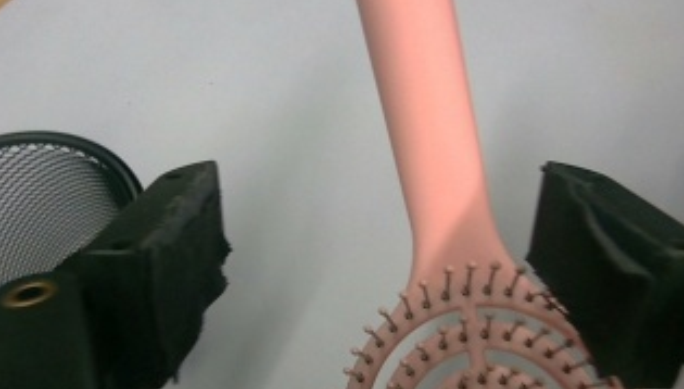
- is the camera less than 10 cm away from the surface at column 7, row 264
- no
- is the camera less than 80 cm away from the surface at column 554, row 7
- yes
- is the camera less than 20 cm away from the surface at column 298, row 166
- no
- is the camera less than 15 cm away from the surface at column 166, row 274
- yes
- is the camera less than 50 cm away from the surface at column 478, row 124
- yes
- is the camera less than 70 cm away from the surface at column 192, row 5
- yes
